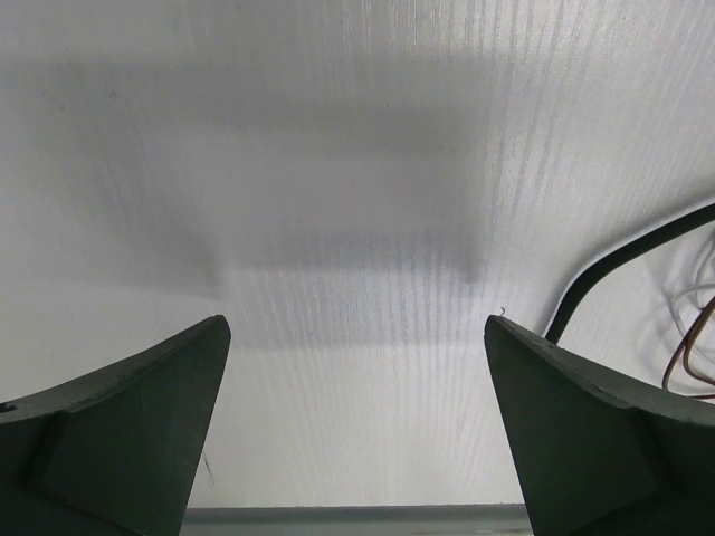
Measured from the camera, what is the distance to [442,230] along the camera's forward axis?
0.463 ft

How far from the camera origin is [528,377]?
0.109m

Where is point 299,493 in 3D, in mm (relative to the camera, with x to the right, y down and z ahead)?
(-23, 118, 245)

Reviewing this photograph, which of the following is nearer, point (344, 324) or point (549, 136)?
point (549, 136)

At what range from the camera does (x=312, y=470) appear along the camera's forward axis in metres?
0.231

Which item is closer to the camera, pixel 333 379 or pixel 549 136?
pixel 549 136

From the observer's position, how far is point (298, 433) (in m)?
0.211

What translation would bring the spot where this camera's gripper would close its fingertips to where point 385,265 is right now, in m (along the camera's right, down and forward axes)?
(0.017, -0.023, 0.001)

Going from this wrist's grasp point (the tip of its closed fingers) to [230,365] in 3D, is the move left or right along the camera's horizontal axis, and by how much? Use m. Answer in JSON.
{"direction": "left", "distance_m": 0.044}

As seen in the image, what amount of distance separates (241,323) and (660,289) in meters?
0.155

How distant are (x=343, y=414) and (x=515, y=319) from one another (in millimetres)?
89

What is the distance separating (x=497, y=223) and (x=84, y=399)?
0.394 feet

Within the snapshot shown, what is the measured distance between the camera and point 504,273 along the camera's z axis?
15.1 centimetres

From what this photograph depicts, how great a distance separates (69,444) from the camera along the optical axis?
71 mm

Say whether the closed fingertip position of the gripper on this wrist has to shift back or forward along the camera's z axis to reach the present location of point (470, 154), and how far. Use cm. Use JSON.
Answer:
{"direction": "back", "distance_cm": 2.4}

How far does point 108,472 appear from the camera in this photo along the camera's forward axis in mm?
82

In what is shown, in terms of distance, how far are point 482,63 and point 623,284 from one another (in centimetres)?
9.6

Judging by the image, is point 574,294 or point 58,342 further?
point 58,342

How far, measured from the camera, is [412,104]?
0.117 meters

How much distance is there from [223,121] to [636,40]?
0.110 m

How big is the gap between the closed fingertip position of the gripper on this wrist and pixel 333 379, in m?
0.044

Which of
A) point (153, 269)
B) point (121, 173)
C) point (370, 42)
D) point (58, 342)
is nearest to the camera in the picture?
point (370, 42)

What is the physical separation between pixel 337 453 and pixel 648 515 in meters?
0.170

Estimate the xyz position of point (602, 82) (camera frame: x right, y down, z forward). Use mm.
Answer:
(70, -53, 112)

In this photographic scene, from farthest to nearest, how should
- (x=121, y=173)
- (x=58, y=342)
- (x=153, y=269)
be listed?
1. (x=58, y=342)
2. (x=153, y=269)
3. (x=121, y=173)

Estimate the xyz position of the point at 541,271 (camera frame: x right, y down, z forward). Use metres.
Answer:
(0.070, -0.004, 0.150)

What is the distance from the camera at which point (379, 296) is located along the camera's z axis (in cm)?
15.8
